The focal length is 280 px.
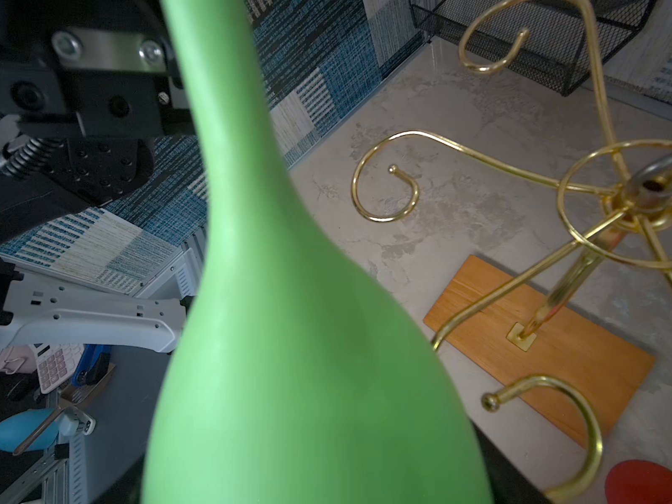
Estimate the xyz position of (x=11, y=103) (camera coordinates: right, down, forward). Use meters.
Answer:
(-0.104, -0.044, 0.085)

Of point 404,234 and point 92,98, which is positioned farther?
point 404,234

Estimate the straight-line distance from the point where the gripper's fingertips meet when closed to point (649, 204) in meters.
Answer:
0.15

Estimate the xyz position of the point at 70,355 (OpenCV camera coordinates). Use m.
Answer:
(-0.646, 0.235, 0.659)

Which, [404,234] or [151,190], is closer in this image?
[404,234]

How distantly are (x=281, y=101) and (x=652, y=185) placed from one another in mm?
642

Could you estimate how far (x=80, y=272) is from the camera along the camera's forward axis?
2.064 feet

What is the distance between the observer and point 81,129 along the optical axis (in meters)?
0.10

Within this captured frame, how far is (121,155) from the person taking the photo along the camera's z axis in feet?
0.60

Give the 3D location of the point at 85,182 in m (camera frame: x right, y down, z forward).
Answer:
(-0.176, -0.046, 0.190)

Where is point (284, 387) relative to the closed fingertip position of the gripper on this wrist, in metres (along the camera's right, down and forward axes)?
(-0.004, -0.025, -0.041)

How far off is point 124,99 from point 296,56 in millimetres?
585

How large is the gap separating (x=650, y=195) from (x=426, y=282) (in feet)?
1.17

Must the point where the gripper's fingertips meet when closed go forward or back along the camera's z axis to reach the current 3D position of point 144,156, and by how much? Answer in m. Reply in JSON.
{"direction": "forward", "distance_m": 0.095}

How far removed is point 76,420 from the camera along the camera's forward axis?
23.02 inches

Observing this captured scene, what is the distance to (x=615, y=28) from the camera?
0.41 metres

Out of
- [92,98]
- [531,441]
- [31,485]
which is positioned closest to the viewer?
[92,98]

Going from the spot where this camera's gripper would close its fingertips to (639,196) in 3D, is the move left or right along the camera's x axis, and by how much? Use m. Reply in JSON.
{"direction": "right", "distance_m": 0.125}

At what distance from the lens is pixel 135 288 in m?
0.73

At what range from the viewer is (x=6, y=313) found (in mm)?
274

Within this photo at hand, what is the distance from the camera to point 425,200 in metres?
0.52

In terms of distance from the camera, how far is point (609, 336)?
34.5 cm

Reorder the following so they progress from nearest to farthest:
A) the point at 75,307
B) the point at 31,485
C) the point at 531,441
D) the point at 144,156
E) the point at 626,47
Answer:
1. the point at 144,156
2. the point at 75,307
3. the point at 531,441
4. the point at 626,47
5. the point at 31,485

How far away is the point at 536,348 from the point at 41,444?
3.208 ft

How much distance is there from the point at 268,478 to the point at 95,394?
0.83 metres

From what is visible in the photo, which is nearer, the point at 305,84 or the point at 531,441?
the point at 531,441

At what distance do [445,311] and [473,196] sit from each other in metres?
0.20
